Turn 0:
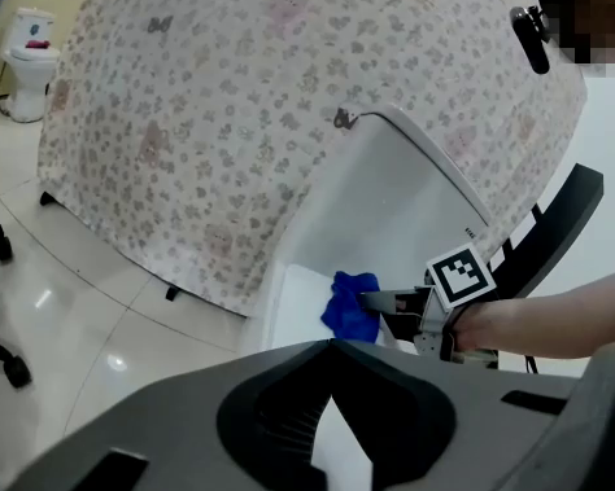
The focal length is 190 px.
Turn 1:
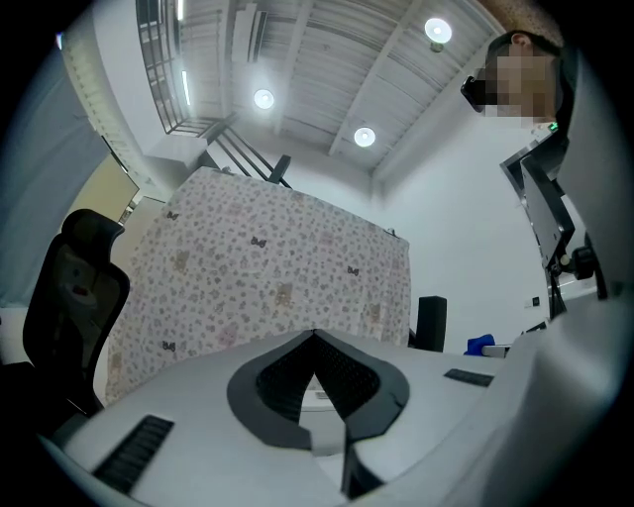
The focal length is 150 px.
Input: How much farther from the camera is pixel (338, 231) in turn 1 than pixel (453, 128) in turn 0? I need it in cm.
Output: 58.3
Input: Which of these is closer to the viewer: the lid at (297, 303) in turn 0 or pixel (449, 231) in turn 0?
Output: lid at (297, 303) in turn 0
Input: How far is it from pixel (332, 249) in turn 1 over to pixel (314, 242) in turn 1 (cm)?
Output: 12.1
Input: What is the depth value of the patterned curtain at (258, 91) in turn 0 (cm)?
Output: 38.2
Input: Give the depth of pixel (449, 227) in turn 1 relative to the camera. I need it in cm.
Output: 178.9
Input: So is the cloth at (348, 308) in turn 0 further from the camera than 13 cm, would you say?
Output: Yep
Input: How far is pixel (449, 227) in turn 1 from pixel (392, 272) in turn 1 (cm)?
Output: 164.8
